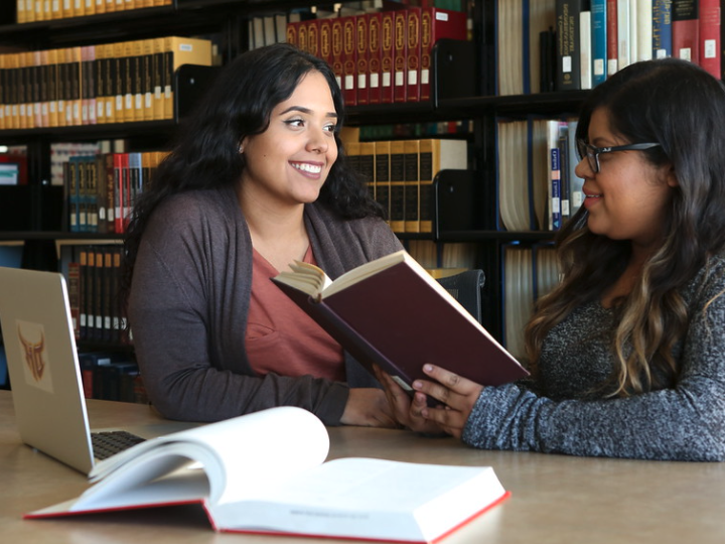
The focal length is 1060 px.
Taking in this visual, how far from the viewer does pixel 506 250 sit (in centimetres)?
300

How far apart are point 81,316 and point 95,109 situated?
2.37 feet

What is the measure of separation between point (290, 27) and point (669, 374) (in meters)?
2.11

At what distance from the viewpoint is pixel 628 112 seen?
1.51 metres

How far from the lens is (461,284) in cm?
204

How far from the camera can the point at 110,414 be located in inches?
66.2

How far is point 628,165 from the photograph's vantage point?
1.52 metres

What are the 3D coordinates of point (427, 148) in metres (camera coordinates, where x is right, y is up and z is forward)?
(0.18, 0.35, 3.00)

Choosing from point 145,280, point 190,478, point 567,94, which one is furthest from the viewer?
point 567,94

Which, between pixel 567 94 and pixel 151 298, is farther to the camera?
pixel 567 94

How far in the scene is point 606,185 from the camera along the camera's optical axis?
1.54 m

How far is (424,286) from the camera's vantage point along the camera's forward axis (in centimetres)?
124

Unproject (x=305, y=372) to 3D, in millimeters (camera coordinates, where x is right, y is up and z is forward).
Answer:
(-101, -178, 1881)

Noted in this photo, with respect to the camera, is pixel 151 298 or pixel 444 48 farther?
pixel 444 48

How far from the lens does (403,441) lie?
1.45 m

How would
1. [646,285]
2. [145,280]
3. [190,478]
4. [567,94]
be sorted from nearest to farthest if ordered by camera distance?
[190,478], [646,285], [145,280], [567,94]

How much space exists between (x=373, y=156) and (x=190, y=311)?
1468 mm

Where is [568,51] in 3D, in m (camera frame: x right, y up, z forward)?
(0.53, 0.57, 2.72)

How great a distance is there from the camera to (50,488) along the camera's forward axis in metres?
1.22

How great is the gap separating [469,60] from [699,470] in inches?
75.6

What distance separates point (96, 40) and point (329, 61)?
1.22 metres

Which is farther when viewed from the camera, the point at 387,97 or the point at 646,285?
the point at 387,97

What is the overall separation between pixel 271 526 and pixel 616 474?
0.45 meters
